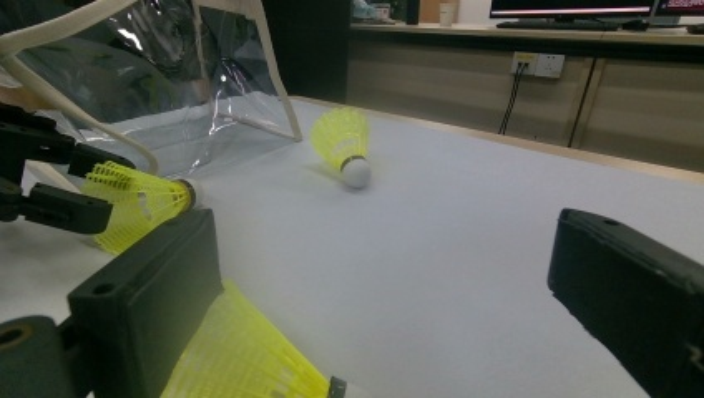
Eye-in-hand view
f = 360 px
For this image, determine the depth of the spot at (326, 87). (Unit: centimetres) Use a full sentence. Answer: The camera sees the spot at (326, 87) at a depth of 130.3 centimetres.
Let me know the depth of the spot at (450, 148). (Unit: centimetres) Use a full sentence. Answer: Along the camera's viewing axis, the spot at (450, 148) is 43.1 centimetres out.
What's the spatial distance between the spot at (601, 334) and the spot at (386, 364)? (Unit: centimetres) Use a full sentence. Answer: A straight line from the spot at (601, 334) to the spot at (386, 364) would be 11.2 centimetres long.
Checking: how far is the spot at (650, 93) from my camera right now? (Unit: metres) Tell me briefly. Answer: The depth of the spot at (650, 93) is 1.194 metres.
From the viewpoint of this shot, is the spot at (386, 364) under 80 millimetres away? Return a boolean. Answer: False
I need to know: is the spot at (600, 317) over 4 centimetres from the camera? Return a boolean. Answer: True
